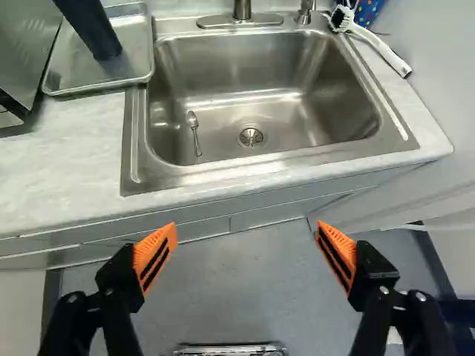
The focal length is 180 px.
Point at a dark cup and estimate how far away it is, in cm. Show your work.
Location: (89, 28)
Opposite edges: (77, 33), (105, 13)
Size in the image = √((105 − 77)² + (33 − 13)²) = 34 px
Actual size ≈ 7.8 cm
Depth = focal length × actual size / size in the image = 180 × 7.8 / 34 = 41.3 cm
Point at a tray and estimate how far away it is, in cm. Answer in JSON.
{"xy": [97, 83], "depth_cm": 40.1}
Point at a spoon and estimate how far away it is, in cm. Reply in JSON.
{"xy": [195, 136], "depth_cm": 62.8}
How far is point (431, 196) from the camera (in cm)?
48.4
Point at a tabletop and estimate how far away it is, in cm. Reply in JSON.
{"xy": [67, 164], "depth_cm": 33.9}
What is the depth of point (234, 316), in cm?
100.7
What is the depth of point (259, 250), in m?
1.15
